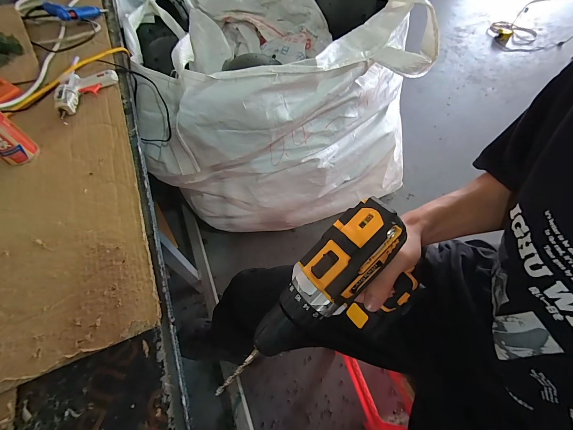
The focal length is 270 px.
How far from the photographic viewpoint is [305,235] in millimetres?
1207

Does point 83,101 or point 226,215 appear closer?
point 83,101

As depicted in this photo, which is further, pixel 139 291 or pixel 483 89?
pixel 483 89

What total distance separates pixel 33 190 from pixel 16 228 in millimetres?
73

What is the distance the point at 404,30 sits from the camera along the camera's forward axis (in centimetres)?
83.5

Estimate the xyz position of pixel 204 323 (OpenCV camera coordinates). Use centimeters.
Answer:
(-25.0, 33.2, 83.4)

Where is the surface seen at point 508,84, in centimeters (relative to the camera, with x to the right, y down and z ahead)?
(139.1, -81.8, 170.5)

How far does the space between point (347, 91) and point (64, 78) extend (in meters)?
0.666

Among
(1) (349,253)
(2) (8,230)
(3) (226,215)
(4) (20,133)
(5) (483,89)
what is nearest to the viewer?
(1) (349,253)

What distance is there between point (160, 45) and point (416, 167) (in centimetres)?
118.8

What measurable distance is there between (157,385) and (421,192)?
50.94 inches

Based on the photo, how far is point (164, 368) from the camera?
325mm

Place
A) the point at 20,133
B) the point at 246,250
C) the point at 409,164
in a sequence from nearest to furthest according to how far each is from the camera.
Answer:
the point at 20,133 < the point at 246,250 < the point at 409,164

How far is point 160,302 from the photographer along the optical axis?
1.185 feet

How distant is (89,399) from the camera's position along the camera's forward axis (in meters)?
0.313

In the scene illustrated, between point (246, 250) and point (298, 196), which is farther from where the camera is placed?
point (246, 250)

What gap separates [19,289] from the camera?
0.378 meters

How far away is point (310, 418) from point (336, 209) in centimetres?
74.4

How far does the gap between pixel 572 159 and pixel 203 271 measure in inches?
39.07

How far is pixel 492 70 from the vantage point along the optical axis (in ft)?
5.716

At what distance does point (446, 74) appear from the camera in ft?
5.694

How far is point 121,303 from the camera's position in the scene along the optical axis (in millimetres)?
361

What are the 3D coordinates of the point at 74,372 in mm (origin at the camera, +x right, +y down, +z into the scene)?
(-256, 189, 328)
